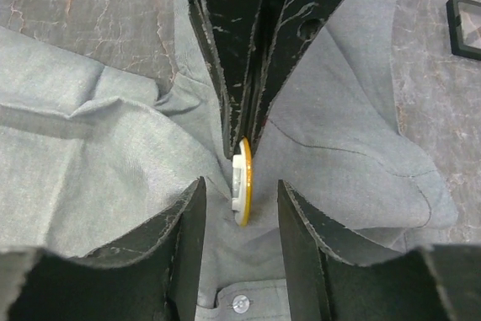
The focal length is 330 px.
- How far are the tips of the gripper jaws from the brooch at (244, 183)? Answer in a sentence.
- The distance from the fingertips to the brooch at (244, 183) is 0.5cm.
